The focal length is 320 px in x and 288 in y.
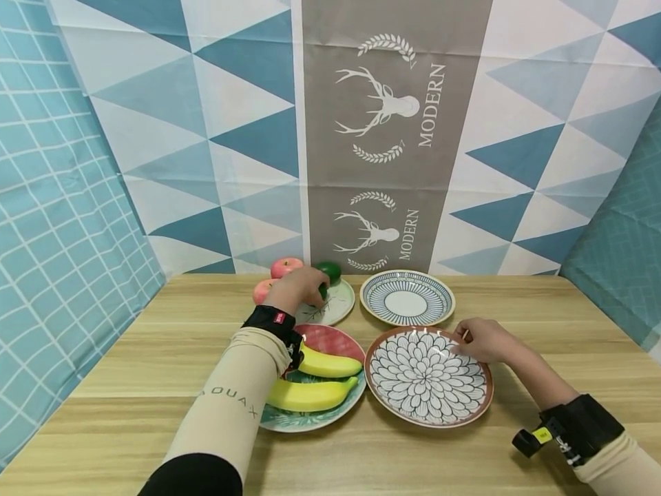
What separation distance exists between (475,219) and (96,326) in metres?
0.79

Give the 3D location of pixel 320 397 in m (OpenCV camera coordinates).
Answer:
(-0.014, 0.240, 0.467)

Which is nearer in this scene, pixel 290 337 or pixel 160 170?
pixel 290 337

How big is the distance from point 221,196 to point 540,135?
0.65m

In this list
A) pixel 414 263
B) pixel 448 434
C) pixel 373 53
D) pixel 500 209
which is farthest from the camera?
pixel 414 263

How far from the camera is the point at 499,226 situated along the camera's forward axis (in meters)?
0.71

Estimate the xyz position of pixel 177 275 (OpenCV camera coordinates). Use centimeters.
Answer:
(-36.8, 7.5, 81.8)

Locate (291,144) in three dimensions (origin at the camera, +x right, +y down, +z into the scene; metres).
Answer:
(-0.074, -0.223, 0.629)

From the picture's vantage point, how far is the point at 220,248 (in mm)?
908

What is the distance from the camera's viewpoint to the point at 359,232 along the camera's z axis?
741 millimetres

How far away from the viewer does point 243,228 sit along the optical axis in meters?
0.75

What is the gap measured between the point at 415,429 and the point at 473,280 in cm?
44.8

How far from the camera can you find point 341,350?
57.1 centimetres

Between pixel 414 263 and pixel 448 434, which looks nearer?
pixel 448 434

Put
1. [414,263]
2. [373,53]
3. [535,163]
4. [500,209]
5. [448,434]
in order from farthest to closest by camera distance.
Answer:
[414,263] > [500,209] > [535,163] > [373,53] > [448,434]

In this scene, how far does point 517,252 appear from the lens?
2.464 feet

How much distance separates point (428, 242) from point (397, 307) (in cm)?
19.5

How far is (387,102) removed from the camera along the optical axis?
1.885ft

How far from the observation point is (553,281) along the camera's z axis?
76.1cm

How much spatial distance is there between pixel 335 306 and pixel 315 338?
0.352 ft

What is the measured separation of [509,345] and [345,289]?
0.38 metres

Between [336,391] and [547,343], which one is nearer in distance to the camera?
[336,391]

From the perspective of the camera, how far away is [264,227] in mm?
749
